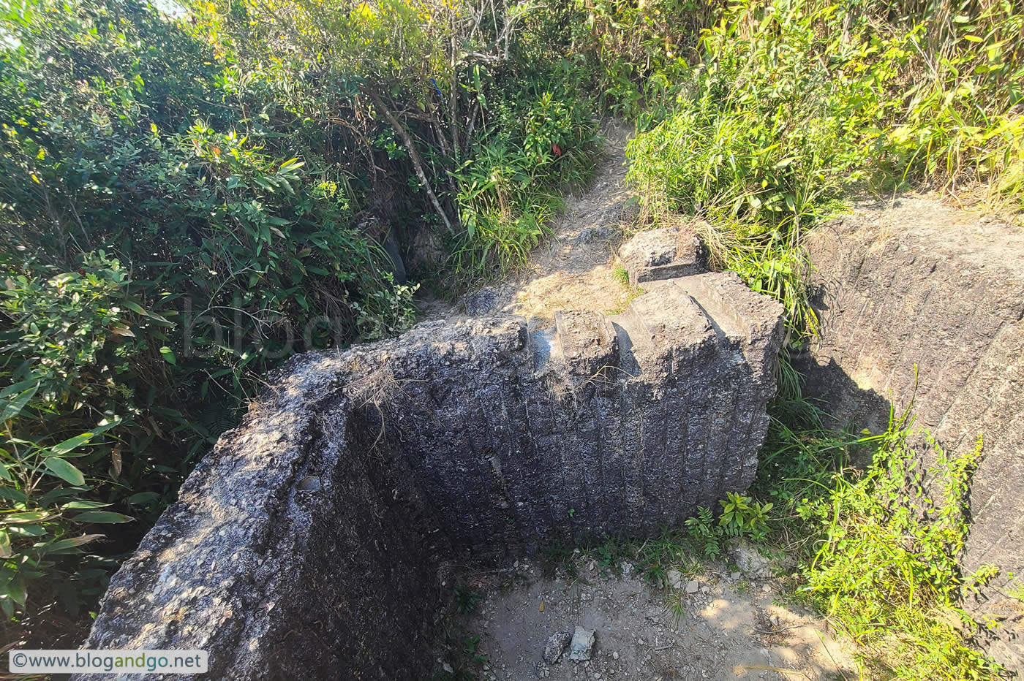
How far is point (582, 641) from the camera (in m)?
2.346
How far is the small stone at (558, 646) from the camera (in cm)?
235.9
